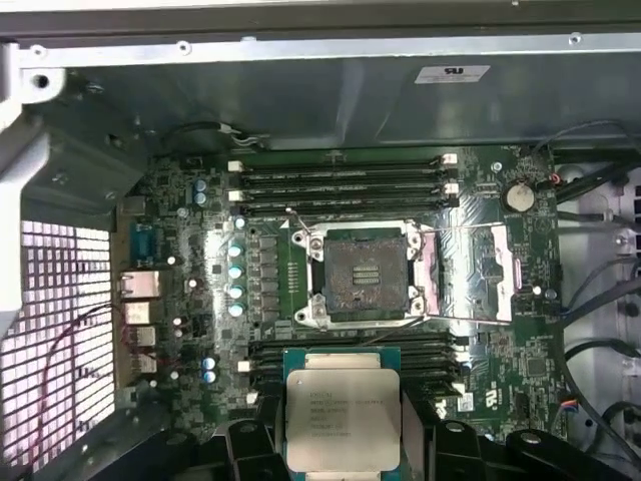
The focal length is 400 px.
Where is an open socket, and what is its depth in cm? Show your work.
Pixel: (363, 272)
Edge pixels: (307, 277), (436, 272)
Apparent size = sqrt((436 - 307)^2 + (277 - 272)^2) = 129 px
Actual size ≈ 9.2 cm
Depth = focal length * actual size / apparent size = 400 * 9.2 / 129 = 28.5 cm
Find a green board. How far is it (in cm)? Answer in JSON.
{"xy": [521, 351], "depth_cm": 28.7}
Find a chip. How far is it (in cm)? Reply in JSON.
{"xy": [341, 406], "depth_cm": 15.0}
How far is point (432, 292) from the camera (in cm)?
28.3
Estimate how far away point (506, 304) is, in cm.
23.3
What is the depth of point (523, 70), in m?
0.18
